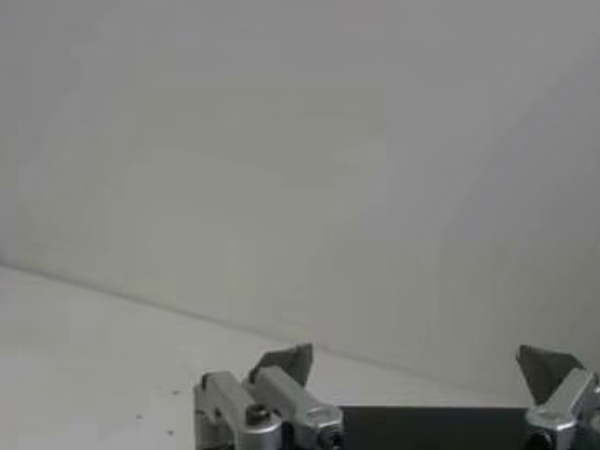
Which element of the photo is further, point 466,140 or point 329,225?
point 329,225

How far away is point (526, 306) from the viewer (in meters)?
0.545

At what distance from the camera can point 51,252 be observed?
676mm

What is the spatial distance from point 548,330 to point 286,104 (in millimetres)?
369

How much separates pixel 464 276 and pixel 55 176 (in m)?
0.470

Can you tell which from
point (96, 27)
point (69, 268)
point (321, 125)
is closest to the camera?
point (321, 125)

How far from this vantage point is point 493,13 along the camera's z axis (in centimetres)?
49.9

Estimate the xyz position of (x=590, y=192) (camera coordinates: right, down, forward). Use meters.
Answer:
(0.294, -0.033, 0.506)

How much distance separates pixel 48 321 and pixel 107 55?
0.283 metres

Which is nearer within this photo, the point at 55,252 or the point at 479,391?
the point at 479,391

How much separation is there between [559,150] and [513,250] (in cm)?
11.3

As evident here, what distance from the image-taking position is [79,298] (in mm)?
642

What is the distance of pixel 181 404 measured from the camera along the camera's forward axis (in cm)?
48.2

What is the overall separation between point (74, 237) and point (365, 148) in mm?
352

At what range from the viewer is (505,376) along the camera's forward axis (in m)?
0.567

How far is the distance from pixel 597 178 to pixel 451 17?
8.56 inches

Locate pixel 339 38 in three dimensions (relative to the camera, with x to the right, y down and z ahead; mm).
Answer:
(41, -188, 546)

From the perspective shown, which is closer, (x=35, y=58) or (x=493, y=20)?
(x=493, y=20)

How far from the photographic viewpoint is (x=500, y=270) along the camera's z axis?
545mm

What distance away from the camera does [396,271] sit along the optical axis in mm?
575

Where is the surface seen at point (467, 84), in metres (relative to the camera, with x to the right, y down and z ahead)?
(0.167, -0.141, 0.518)

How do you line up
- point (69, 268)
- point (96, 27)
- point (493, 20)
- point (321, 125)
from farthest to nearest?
point (69, 268) > point (96, 27) > point (321, 125) > point (493, 20)

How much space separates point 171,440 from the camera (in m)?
0.435
